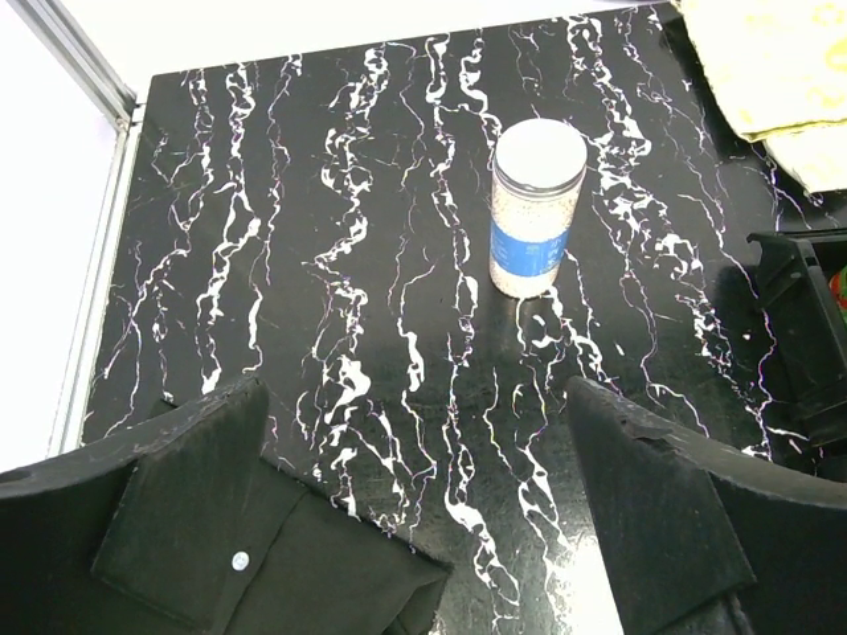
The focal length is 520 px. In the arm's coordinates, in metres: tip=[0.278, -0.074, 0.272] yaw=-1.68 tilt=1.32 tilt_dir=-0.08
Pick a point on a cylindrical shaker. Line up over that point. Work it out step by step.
Cylindrical shaker: at (543, 152)
Going straight down, the gripper lands at: (454, 500)
Error right in the picture: about 0.065 m
Error up in the picture: about 0.189 m
Picture right, in the arm's axes = (cos(yaw), sin(yaw)) = (cos(-1.68), sin(-1.68)) = (-0.109, -0.994)
Picture up, in the arm's axes = (-sin(yaw), cos(yaw)) = (0.994, -0.109)
Move = error right * picture right + error up * picture up = 0.065 * (-0.109, -0.994) + 0.189 * (0.994, -0.109) = (0.181, -0.085) m
Target = tip + move = (0.278, -0.074) + (0.181, -0.085) = (0.459, -0.159) m
Length of the move = sqrt(0.181^2 + (-0.085)^2) = 0.200 m
Lined up to begin with (within 0.02 m)? 0.200 >= 0.02, so no
